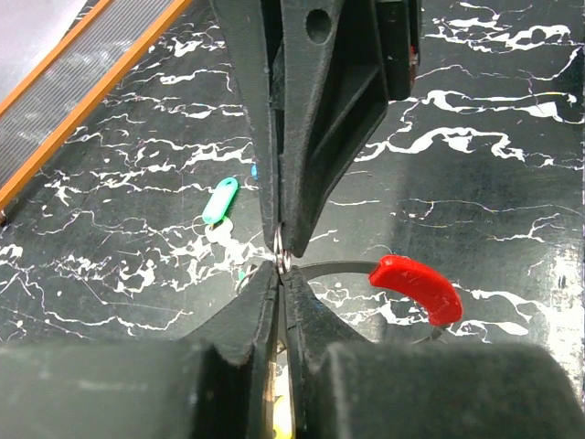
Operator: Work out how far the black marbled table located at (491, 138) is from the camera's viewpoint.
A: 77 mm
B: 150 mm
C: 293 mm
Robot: C
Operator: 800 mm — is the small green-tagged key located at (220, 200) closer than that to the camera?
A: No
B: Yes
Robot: B
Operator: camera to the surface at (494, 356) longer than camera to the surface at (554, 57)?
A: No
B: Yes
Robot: A
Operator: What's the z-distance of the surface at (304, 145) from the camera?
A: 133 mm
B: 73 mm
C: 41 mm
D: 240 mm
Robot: A
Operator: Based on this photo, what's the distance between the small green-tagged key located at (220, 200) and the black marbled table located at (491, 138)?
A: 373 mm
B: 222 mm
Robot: B
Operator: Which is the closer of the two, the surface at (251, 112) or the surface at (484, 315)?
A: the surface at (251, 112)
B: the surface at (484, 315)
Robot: A
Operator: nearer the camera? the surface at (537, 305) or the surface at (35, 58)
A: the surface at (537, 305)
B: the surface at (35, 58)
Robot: A
